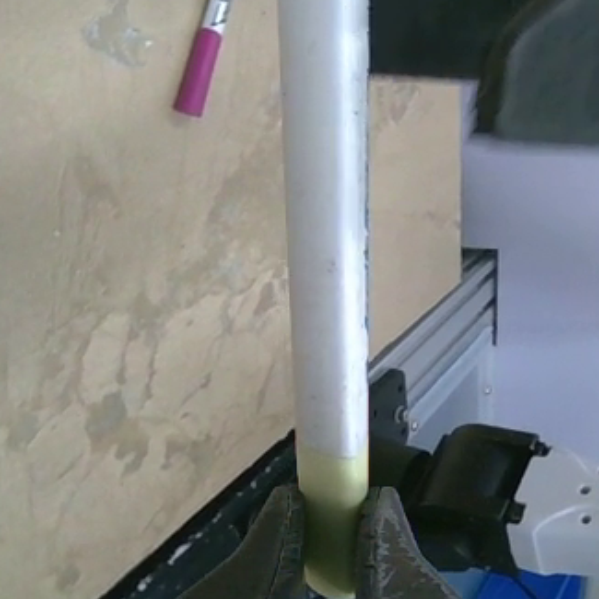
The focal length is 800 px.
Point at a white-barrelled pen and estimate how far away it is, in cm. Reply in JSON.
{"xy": [325, 198], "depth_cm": 11.4}
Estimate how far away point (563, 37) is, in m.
0.090
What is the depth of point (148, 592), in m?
0.415
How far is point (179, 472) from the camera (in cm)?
42.5
